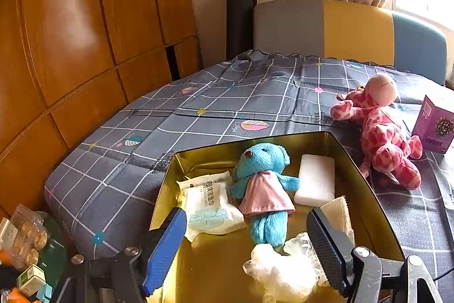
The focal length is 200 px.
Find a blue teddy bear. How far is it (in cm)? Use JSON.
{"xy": [261, 183], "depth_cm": 26.4}
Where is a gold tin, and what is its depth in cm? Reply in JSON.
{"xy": [206, 296], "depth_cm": 19.4}
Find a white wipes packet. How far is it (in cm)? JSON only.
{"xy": [210, 210], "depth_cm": 25.4}
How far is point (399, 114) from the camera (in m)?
0.483
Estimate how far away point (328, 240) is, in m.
0.081
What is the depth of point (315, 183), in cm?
28.0
